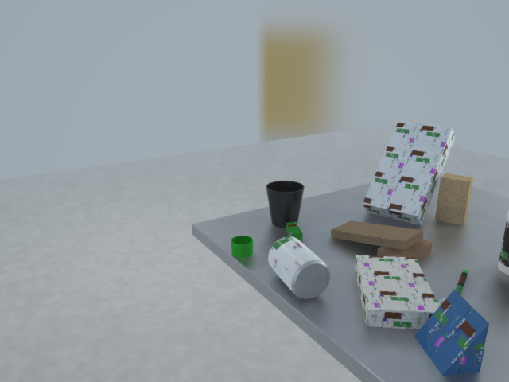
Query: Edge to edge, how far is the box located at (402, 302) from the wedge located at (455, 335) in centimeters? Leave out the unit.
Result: 0.7
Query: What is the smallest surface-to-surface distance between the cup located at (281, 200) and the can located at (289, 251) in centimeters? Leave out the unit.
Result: 18.7
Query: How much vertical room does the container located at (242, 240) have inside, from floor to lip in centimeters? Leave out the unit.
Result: 2.5
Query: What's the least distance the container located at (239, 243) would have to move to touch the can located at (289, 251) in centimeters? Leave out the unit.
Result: 8.2
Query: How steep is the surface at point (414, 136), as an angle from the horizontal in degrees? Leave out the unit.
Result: 44
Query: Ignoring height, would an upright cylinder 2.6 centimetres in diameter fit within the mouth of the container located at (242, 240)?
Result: yes
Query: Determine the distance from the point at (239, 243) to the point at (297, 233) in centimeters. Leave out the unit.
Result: 12.8
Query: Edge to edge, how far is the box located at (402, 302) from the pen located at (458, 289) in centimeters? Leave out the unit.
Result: 4.4
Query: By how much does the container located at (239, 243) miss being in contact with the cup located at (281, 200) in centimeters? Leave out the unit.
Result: 12.8
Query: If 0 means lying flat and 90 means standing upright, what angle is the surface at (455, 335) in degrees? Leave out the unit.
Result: 55
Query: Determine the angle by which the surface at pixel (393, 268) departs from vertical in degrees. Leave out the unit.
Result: 90
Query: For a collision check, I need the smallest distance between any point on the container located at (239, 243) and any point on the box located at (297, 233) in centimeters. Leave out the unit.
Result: 9.4
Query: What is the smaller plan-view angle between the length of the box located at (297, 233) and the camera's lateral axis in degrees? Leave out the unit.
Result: 83
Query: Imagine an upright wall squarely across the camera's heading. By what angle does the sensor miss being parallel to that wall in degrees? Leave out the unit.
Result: 19
